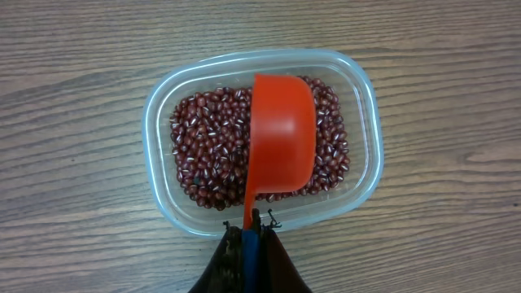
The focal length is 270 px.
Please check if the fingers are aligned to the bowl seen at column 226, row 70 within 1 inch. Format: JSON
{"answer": false}
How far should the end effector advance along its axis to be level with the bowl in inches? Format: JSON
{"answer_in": 4.2}
